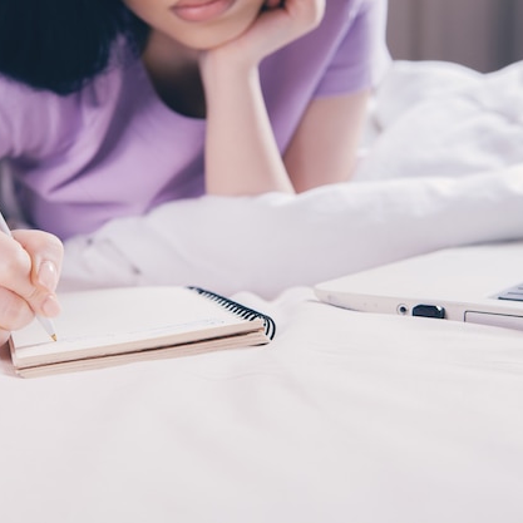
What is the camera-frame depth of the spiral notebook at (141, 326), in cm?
53.6
